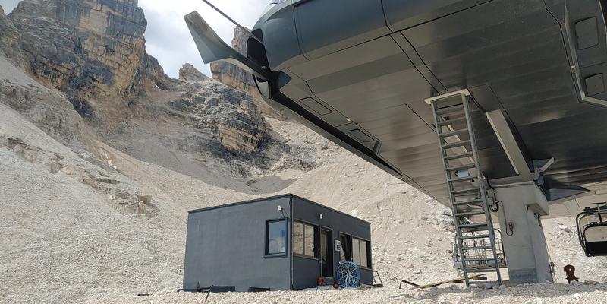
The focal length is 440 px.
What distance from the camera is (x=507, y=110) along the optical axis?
901 cm

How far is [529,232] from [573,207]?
929 centimetres

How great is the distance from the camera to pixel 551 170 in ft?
43.4

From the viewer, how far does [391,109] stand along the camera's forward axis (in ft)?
30.0

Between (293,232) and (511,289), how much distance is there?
27.9ft

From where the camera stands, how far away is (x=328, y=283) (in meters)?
16.0

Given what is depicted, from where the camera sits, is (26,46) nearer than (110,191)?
No

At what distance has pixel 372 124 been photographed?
995cm

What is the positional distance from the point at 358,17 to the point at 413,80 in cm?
197

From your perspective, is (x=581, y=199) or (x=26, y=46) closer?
(x=581, y=199)

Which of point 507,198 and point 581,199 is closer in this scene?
point 507,198

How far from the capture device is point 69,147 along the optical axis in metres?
39.1

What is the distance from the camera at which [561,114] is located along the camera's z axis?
9094mm

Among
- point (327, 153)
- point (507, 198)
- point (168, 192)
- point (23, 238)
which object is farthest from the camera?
point (327, 153)

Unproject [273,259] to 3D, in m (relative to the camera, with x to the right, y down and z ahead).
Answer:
(-0.98, 3.51, 14.34)

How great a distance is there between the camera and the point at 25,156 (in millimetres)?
30641

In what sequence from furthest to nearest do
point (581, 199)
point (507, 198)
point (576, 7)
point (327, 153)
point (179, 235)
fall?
1. point (327, 153)
2. point (179, 235)
3. point (581, 199)
4. point (507, 198)
5. point (576, 7)

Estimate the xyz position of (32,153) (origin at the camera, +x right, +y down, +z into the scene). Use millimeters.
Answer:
(-19246, 135, 31078)

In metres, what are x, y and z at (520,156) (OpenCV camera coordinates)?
(5.17, 0.12, 10.46)

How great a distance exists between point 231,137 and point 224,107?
272 inches

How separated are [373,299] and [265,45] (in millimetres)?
4705

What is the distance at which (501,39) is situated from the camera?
6.54 metres

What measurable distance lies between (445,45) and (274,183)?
53.6m
